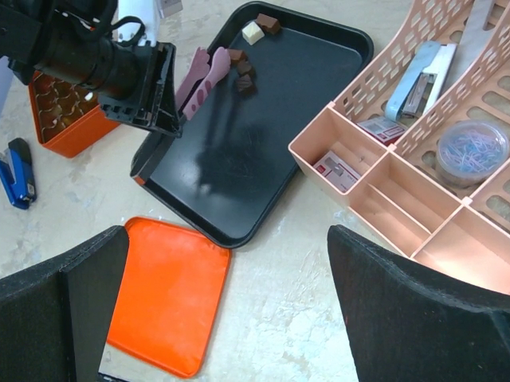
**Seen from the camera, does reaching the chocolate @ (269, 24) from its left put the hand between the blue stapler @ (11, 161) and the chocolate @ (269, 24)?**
yes

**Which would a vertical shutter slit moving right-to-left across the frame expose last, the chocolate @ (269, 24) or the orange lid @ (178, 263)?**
the orange lid

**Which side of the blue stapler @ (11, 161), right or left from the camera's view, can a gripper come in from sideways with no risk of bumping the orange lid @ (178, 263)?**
left

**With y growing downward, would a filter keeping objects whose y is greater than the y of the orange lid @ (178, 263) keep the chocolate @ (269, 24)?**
no

